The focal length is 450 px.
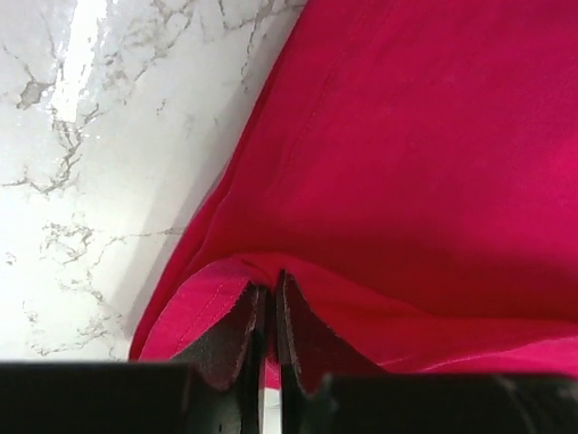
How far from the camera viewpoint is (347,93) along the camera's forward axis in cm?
13.5

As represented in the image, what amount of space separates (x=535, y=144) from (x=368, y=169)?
0.06m

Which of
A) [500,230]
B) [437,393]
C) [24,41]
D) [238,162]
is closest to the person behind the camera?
[437,393]

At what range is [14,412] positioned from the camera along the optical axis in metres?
0.03

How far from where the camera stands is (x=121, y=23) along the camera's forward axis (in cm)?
11.7

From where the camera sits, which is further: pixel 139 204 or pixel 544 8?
pixel 139 204

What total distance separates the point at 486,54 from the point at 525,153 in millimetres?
41

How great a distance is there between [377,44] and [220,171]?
0.06 meters

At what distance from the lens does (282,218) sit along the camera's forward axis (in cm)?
15.5

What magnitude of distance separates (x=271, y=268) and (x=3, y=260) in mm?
101

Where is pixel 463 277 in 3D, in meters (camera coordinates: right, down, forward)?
(0.071, 0.025, 0.182)

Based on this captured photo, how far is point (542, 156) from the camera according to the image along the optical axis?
0.16 metres

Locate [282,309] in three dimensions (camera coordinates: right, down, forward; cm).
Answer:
(-0.2, 2.2, 10.8)

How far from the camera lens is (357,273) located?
17.5cm

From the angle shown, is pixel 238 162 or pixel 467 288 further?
pixel 467 288

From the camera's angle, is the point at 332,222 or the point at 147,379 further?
the point at 332,222

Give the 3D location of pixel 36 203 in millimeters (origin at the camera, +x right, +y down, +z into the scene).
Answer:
(-85, -5, 148)

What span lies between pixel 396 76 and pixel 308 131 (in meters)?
0.03

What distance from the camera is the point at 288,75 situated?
12.8cm

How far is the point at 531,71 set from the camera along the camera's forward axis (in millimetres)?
138

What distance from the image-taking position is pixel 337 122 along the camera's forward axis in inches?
5.47

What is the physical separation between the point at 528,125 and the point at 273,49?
88mm

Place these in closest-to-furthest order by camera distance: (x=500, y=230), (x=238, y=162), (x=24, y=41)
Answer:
(x=24, y=41), (x=238, y=162), (x=500, y=230)
